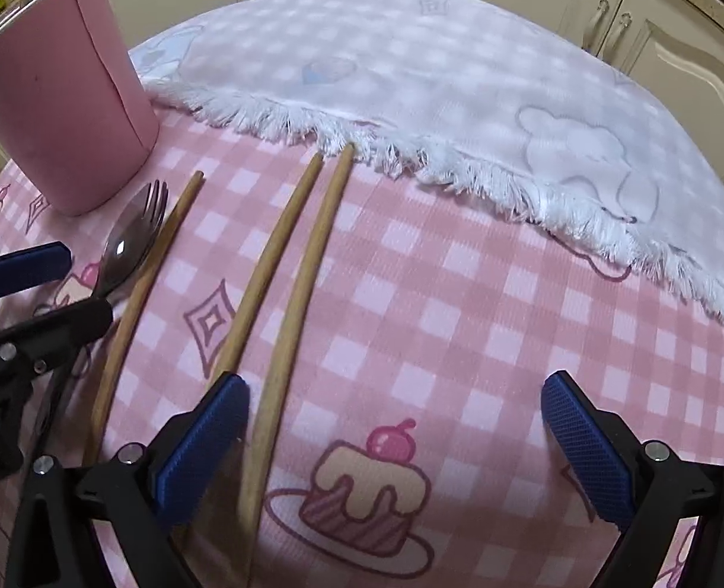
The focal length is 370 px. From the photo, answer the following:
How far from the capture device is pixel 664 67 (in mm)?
336

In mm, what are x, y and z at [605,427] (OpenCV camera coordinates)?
(59, 35, 72)

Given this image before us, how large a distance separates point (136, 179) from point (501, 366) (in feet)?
0.60

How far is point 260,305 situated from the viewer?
0.12 m

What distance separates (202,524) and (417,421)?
0.269 feet

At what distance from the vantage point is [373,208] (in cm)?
13.9

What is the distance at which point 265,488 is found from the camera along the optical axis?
0.338 feet

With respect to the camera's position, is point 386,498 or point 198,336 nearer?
point 386,498

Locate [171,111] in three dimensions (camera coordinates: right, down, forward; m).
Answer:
(-0.112, -0.101, 0.170)

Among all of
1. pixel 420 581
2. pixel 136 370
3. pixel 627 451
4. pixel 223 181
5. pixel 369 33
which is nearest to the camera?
pixel 627 451

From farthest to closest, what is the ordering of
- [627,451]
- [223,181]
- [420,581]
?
[223,181]
[420,581]
[627,451]

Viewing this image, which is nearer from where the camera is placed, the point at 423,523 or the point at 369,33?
the point at 423,523

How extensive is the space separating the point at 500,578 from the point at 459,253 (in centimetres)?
11.8

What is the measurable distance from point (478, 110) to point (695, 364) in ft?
0.52

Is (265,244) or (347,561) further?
(265,244)

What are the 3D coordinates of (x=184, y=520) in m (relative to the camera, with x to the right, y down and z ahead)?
(-0.044, 0.054, 0.068)

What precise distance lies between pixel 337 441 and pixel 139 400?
7.4cm

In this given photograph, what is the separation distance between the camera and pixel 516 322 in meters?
0.12

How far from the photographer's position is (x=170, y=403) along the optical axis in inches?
4.46

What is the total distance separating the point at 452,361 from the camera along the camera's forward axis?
4.58 inches

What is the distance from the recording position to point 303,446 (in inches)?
4.26

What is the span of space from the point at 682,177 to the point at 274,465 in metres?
0.25

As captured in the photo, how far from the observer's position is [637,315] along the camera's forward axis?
118 mm
